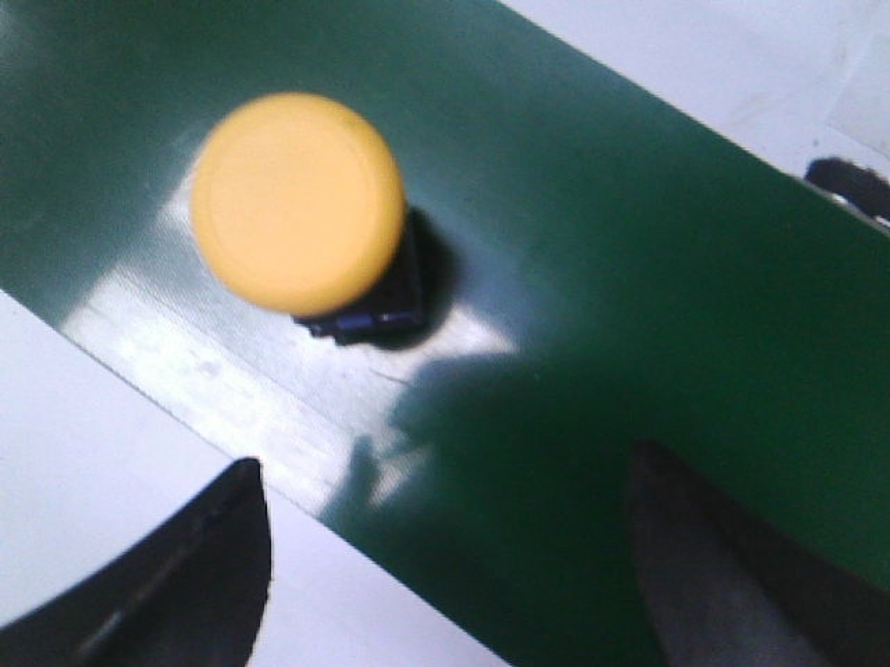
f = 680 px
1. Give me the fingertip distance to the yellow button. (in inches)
2 inches
